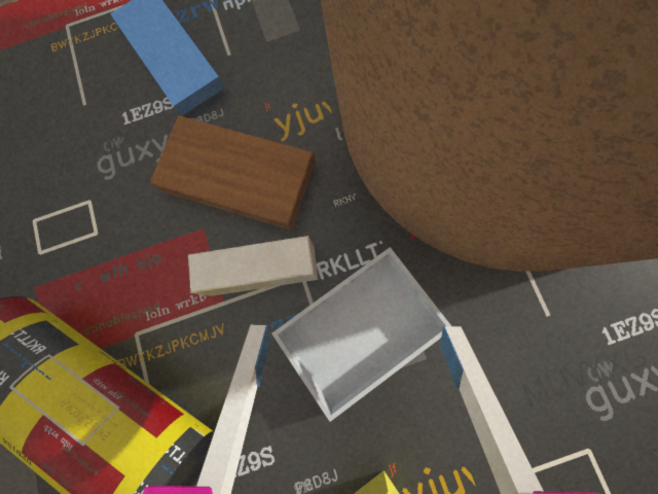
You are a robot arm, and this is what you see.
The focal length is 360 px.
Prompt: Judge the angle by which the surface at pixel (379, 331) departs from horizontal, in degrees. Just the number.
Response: 0

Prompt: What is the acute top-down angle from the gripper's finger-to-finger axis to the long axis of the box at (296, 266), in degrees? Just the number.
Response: 9

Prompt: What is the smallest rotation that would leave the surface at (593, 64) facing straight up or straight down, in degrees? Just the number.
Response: 88

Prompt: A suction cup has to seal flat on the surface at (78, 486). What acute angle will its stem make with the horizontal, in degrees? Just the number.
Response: 72

